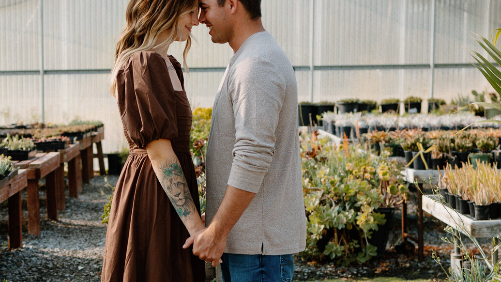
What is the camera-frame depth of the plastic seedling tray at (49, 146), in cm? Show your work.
Edge pixels: (35, 145), (68, 142)
True size across the line of sight ≈ 32.0 cm
Apparent size = √((68 - 35)² + (145 - 142)²) = 33 px
Focal length ≈ 650 px
Distance from the camera = focal length × true size / apparent size = 650 × 32.0 / 33 = 630.3 cm
